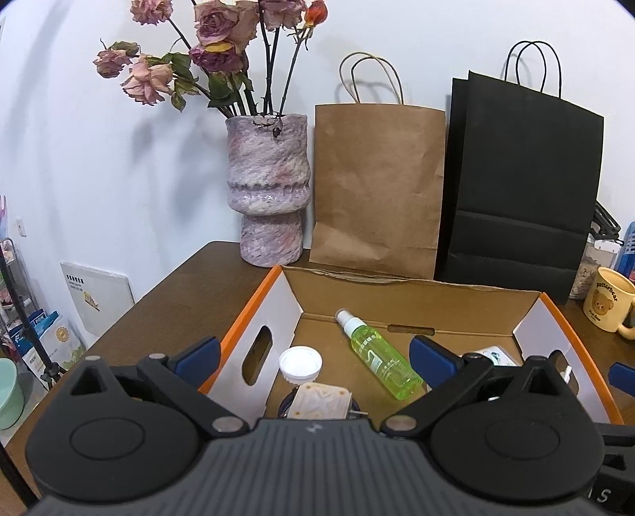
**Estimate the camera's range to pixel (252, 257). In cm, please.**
47.5

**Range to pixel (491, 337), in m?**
0.317

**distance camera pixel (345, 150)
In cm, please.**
43.1

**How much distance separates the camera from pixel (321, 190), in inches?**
18.5

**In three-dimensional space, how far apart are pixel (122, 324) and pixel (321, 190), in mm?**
362

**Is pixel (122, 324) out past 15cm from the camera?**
Yes.

